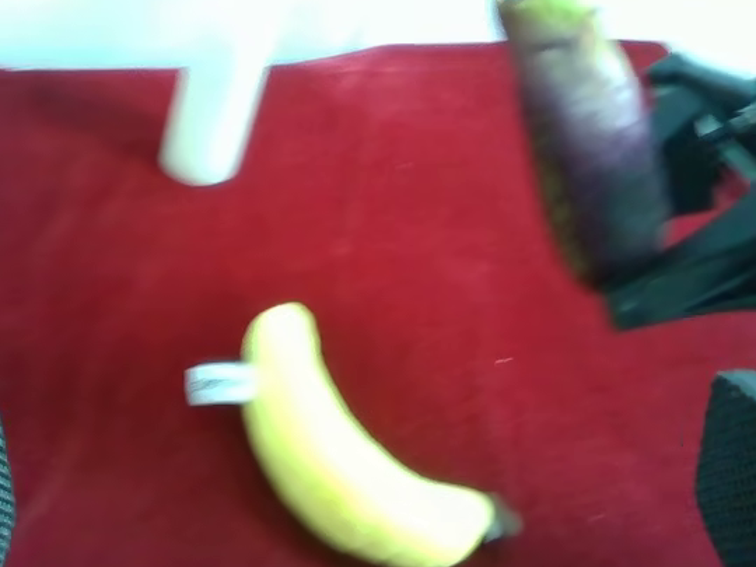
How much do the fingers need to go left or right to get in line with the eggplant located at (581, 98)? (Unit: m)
0.09 m to the right.
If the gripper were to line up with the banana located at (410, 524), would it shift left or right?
Right.
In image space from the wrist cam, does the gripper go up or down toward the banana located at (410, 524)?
Down.
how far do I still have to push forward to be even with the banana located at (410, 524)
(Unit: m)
0.24 m.
